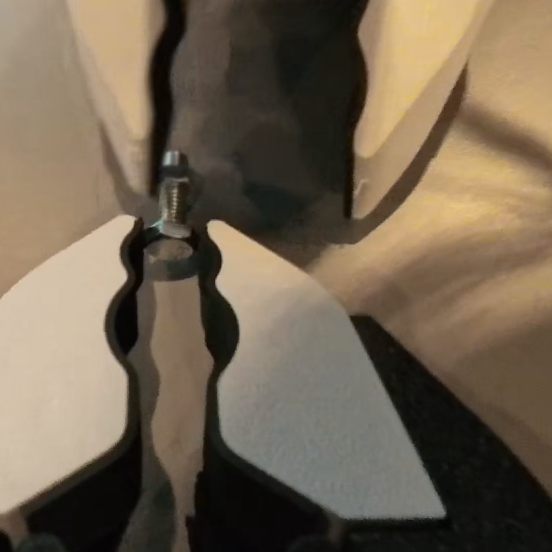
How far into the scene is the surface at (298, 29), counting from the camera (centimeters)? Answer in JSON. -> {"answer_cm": 16.5}
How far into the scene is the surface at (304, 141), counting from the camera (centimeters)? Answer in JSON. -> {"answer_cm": 15.4}
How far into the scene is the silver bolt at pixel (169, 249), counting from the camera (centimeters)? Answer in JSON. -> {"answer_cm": 13.6}
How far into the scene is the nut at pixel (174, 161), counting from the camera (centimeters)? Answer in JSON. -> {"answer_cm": 14.2}
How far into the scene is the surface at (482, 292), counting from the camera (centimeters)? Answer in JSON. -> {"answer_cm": 13.7}
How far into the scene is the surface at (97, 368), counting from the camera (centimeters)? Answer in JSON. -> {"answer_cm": 7.9}
